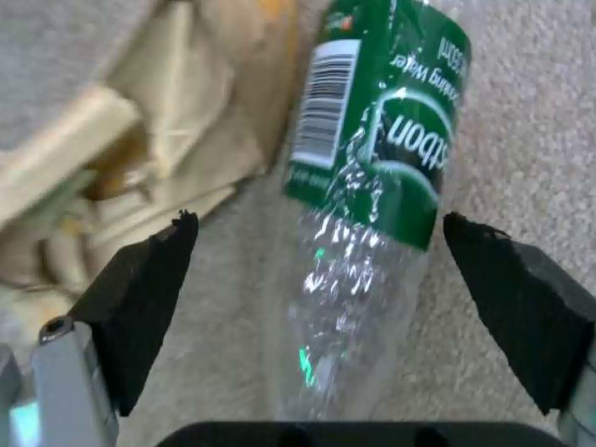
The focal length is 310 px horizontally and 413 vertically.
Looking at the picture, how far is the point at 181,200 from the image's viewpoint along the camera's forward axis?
13.5 centimetres

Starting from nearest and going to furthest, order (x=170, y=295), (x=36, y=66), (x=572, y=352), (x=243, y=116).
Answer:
(x=572, y=352), (x=170, y=295), (x=243, y=116), (x=36, y=66)

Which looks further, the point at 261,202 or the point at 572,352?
the point at 261,202

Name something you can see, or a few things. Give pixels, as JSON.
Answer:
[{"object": "clear bottle", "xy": [366, 186]}]

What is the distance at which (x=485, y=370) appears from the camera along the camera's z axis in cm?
13.4

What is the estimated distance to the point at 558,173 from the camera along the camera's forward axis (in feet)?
0.460

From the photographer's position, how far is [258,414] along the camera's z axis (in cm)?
14.2

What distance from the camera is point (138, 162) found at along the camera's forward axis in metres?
0.125

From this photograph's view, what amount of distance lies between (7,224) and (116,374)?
7.9cm

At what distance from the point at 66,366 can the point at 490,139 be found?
0.559 ft

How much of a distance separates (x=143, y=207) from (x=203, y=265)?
0.116 feet

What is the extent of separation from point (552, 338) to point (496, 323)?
0.020 metres

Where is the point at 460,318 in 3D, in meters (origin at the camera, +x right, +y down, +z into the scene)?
(0.074, 0.033, 0.138)

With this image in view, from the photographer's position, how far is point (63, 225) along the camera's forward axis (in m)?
0.128

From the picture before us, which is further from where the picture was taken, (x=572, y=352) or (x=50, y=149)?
(x=50, y=149)

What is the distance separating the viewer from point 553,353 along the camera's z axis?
7.6 centimetres

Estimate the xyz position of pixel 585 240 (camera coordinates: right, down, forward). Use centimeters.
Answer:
(12.9, 0.6, 13.6)

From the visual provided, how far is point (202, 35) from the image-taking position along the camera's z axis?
11.4 cm
